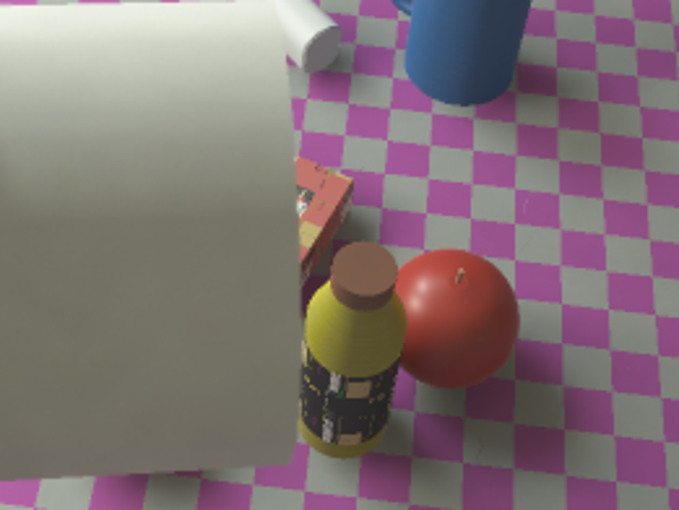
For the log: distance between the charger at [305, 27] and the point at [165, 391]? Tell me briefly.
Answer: It's about 60.3 cm.
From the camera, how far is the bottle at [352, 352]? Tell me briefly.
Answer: It's 65.0 cm away.
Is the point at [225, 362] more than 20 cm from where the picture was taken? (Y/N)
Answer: Y
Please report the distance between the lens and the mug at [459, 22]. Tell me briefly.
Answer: That's 82.2 cm.
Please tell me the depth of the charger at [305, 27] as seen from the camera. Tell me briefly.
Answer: About 86.1 cm.
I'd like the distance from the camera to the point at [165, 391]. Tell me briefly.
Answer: About 28.3 cm.
